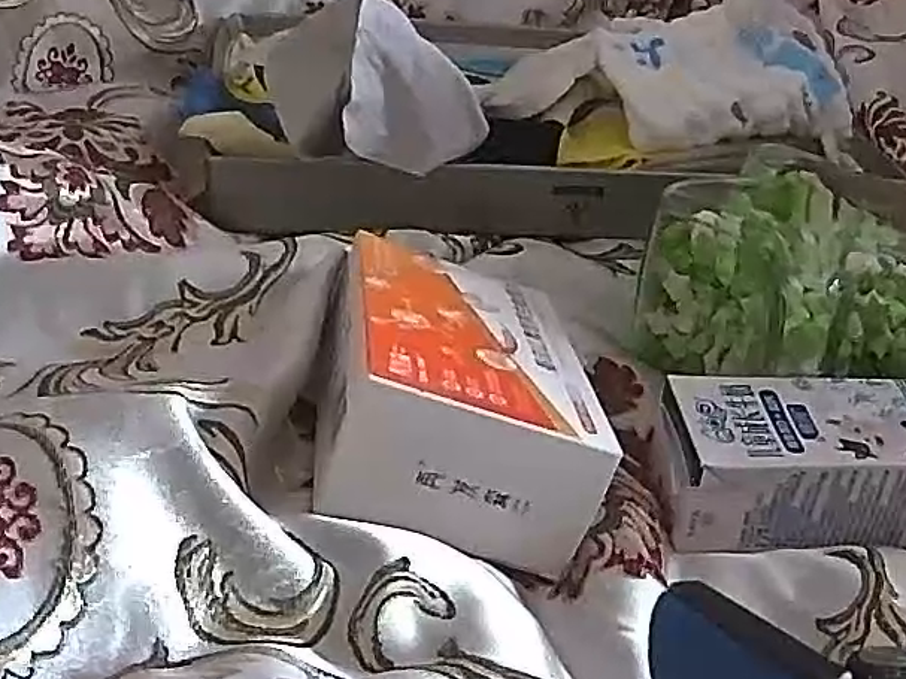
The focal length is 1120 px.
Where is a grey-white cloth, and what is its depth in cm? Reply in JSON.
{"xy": [397, 87], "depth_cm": 47.3}
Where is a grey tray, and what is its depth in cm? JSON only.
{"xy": [397, 199], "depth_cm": 49.7}
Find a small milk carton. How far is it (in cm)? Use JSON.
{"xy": [823, 460], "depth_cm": 33.1}
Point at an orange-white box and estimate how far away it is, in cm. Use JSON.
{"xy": [457, 400], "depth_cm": 30.0}
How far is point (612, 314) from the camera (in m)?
0.460
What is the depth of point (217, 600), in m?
0.272
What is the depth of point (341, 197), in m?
0.496
